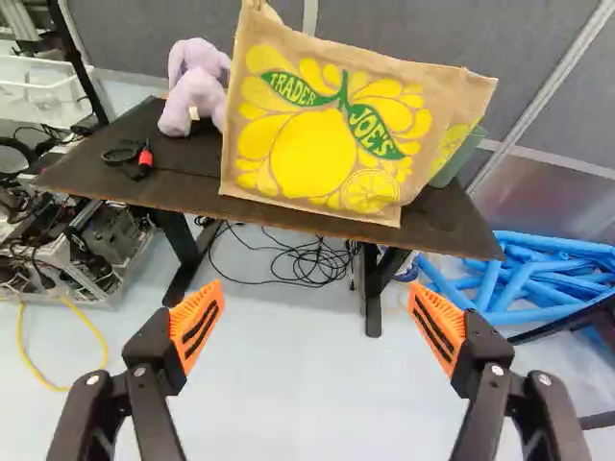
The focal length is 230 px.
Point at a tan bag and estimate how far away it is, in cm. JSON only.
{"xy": [317, 133], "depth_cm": 46.7}
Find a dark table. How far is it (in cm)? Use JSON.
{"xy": [116, 191], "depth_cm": 50.3}
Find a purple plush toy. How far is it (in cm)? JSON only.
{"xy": [195, 87], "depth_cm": 62.0}
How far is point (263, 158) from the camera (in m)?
0.49
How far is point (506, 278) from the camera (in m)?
1.21
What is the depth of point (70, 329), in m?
0.85
